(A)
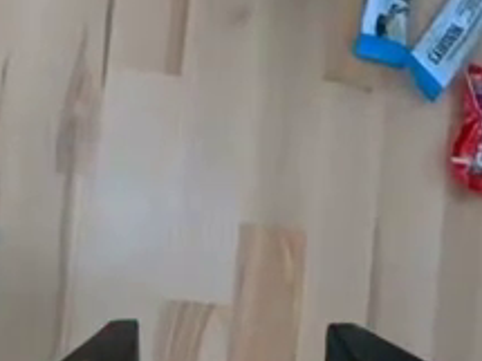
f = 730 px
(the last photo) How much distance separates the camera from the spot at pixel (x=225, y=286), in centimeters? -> 42.1
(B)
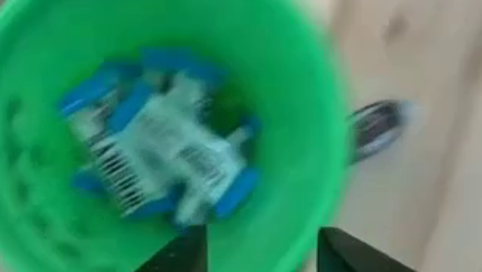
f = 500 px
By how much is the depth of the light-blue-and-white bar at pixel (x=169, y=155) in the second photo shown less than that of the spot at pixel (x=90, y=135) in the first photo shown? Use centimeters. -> 10.9
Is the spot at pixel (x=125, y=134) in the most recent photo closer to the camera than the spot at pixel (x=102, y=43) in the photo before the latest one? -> yes
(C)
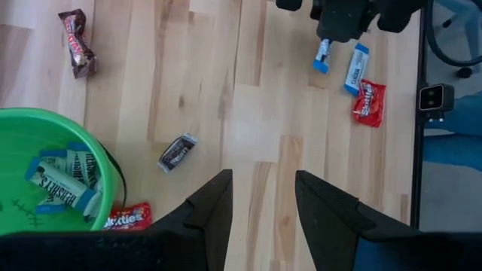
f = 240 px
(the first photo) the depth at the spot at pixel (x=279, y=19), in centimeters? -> 44.8
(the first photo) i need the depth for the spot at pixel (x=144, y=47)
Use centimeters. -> 41.9
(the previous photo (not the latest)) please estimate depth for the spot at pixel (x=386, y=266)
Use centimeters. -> 8.5
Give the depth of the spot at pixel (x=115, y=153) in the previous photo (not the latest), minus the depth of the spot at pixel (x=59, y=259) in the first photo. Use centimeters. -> -9.6
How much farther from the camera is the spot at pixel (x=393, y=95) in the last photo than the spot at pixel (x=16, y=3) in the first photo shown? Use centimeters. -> 6.8
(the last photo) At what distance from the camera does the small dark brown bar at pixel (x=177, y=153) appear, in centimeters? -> 37.5
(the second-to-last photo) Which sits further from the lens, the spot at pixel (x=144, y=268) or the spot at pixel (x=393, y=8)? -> spot at pixel (x=393, y=8)
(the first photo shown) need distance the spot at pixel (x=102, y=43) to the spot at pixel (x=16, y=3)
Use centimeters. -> 5.1
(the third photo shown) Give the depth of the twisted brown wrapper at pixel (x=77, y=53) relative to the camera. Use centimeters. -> 34.7
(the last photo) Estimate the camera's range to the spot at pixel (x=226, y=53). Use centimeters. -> 41.1
